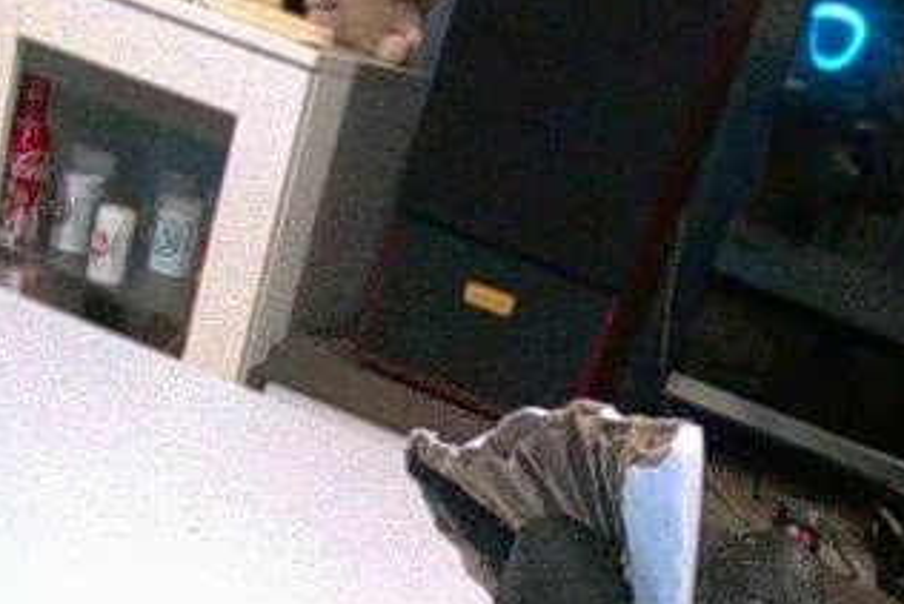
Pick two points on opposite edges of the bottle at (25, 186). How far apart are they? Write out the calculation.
Real span ≈ 17.2 cm
Edges: (17, 246), (40, 79)
Apparent span = √((40 - 17)² + (246 - 79)²) = 169 px
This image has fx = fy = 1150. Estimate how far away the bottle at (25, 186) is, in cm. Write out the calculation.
Distance from the camera = focal length · real span / apparent span = 1150 · 17.2 / 169 = 117.0 cm
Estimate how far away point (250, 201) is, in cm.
108.7
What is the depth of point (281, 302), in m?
1.16
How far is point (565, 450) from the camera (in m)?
0.10
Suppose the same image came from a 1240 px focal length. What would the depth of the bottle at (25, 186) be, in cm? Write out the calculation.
Distance from the camera = focal length · real span / apparent span = 1240 · 17.2 / 169 = 126.2 cm
